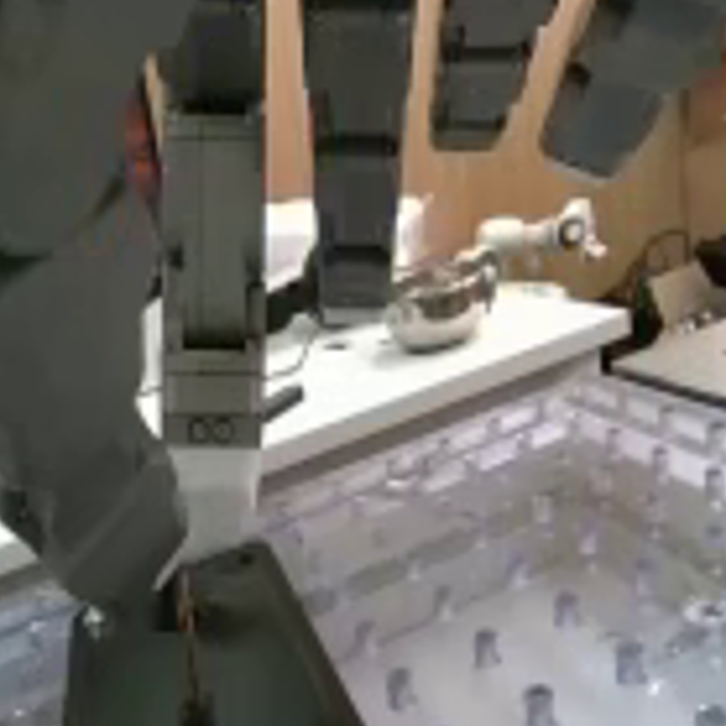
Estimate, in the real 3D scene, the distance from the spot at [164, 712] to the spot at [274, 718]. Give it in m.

0.031 m

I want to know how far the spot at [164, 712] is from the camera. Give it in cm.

17.3 cm

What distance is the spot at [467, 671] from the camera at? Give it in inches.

7.1 in

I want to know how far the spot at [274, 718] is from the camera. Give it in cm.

16.3 cm

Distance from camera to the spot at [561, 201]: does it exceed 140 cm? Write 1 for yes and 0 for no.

1

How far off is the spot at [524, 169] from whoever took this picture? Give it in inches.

113.0 in

